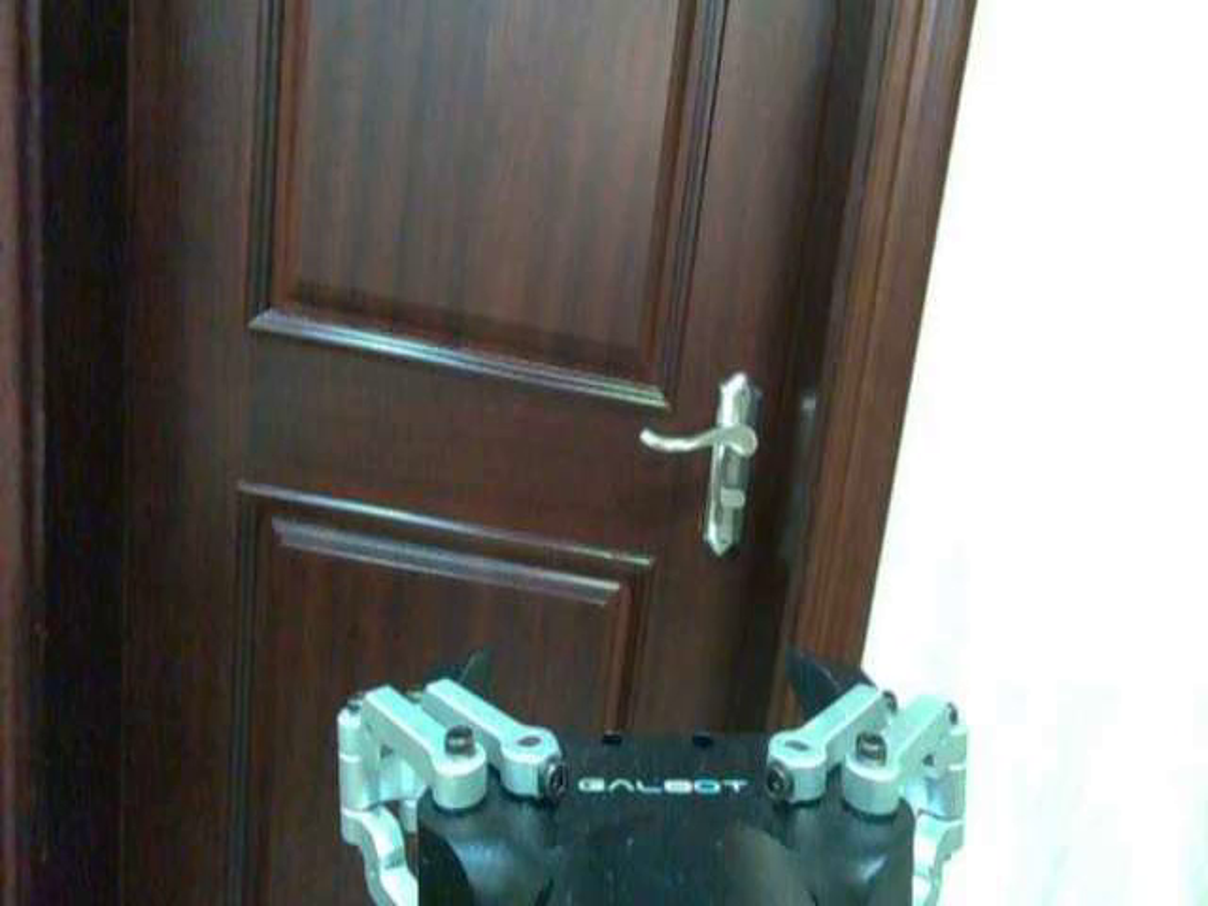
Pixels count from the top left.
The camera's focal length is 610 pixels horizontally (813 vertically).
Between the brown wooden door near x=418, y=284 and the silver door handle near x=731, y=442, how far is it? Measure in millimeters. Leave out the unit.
327
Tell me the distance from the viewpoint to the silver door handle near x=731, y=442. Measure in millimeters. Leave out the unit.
583
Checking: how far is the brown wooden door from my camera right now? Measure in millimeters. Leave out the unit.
600
